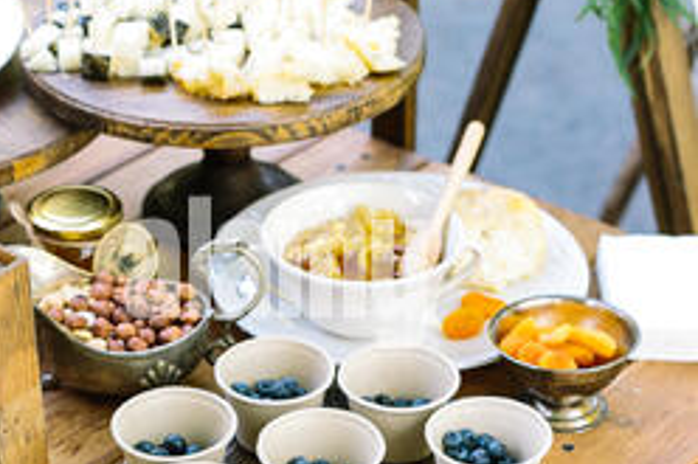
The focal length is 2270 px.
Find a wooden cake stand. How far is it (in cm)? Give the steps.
Location: (229, 125)
Edge pixels: (60, 116), (417, 80)
Size in pixels = sqrt((417 - 60)**2 + (116 - 80)**2) = 359 px
Physical size ~ 28.0 cm
Depth = focal length * physical size / size in pixels = 2270 * 28.0 / 359 = 177.0 cm
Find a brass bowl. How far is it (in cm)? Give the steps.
Location: (156, 358)
Edge pixels: (54, 378), (265, 285)
Size in pixels = sqrt((265 - 54)**2 + (378 - 285)**2) = 231 px
Physical size ~ 17.0 cm
Depth = focal length * physical size / size in pixels = 2270 * 17.0 / 231 = 167.1 cm
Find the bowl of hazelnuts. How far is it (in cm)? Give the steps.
Location: (147, 321)
Edge pixels: (43, 355), (265, 282)
Size in pixels = sqrt((265 - 43)**2 + (355 - 282)**2) = 234 px
Physical size ~ 17.4 cm
Depth = focal length * physical size / size in pixels = 2270 * 17.4 / 234 = 168.8 cm
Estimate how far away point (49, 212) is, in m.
1.82
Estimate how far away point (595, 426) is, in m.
1.70
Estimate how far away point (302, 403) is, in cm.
161.4
